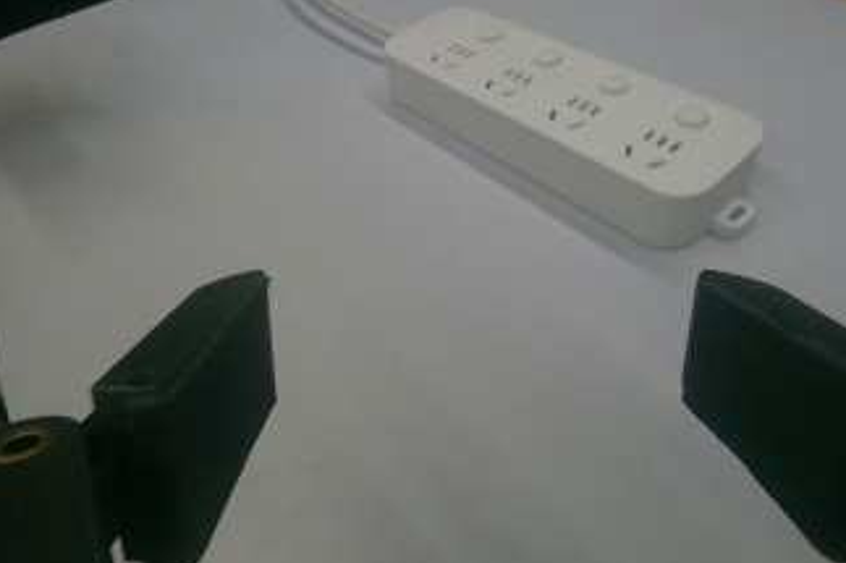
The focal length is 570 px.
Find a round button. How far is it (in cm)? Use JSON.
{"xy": [692, 116], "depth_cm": 24.4}
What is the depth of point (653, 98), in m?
0.259
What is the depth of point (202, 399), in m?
0.071
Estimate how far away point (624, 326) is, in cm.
22.1
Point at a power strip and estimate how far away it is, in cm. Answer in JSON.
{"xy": [635, 145], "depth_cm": 24.1}
